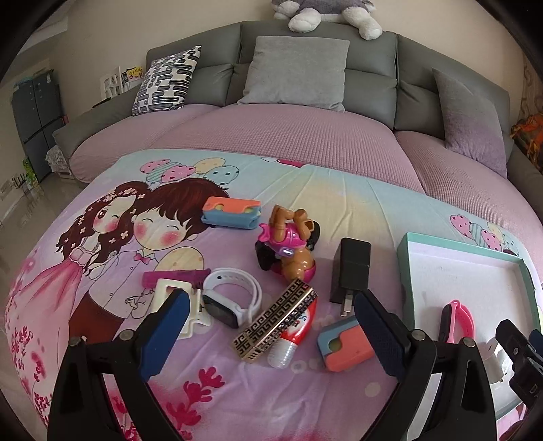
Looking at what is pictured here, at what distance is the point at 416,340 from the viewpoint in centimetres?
6.1

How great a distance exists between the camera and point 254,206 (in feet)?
0.810

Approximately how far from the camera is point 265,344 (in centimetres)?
14.4

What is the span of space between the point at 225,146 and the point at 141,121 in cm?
62.9

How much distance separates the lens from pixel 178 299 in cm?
9.6

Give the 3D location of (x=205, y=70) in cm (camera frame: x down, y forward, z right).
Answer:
(-84.1, 79.4, -33.6)

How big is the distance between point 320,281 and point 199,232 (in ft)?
0.492

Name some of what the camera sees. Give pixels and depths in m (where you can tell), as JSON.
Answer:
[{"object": "white clip", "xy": [195, 312], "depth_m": 0.151}, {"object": "red tube", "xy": [297, 331], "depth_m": 0.154}, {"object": "orange-and-blue block", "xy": [344, 346], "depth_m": 0.139}, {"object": "counter", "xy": [102, 339]}, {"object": "white watch", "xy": [234, 300]}, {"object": "gold-patterned bar", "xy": [275, 322], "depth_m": 0.146}]

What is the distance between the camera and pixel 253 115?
1.860 feet

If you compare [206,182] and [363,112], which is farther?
[363,112]

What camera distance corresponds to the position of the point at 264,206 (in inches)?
10.71

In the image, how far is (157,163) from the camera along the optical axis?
36.7cm

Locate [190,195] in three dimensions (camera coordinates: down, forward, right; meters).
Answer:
(-0.056, 0.286, -0.116)

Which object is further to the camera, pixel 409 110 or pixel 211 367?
pixel 409 110

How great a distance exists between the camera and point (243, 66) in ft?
2.529

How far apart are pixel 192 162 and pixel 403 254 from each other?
374 mm

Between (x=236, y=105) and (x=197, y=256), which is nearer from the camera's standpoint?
(x=197, y=256)

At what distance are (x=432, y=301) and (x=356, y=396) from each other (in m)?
0.130
